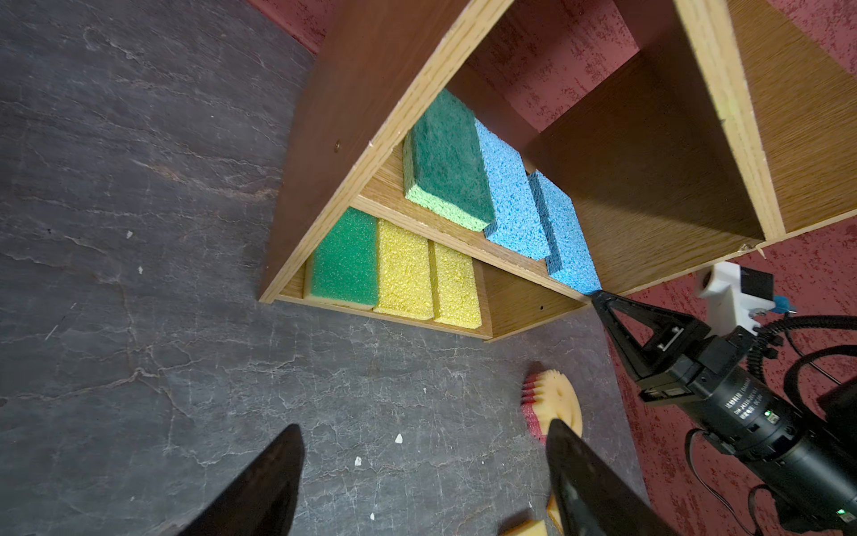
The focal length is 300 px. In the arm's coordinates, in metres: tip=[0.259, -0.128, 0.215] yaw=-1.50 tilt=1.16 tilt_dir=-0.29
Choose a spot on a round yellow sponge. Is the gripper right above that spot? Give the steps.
Round yellow sponge: pixel (558, 401)
Going straight down, the gripper lands at: (250, 461)
Offset right in the picture: about 0.394 m
Offset up in the picture: about 0.072 m
Picture right, in the arm's axes = (cos(yaw), sin(yaw)) = (cos(-1.50), sin(-1.50)) = (0.071, -0.997)
Picture up, in the arm's axes = (-sin(yaw), cos(yaw)) = (0.997, 0.071)
Move = offset right * picture right + offset up * picture up = 0.394 * (0.071, -0.997) + 0.072 * (0.997, 0.071) = (0.100, -0.388) m
New position = tip + move = (0.259, -0.128) + (0.100, -0.388) = (0.359, -0.516) m
Length of the move = sqrt(0.100^2 + (-0.388)^2) = 0.401 m
Lined up (within 0.02 m)? 0.401 >= 0.02, so no
